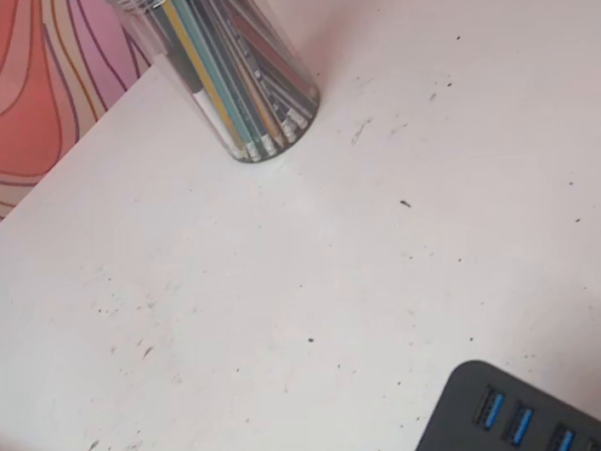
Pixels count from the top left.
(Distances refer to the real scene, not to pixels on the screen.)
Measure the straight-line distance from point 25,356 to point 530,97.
40.1 cm
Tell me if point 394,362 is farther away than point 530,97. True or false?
false
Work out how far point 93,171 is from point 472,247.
38.1 cm
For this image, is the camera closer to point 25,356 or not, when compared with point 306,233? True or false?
false
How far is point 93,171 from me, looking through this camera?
54.3 cm
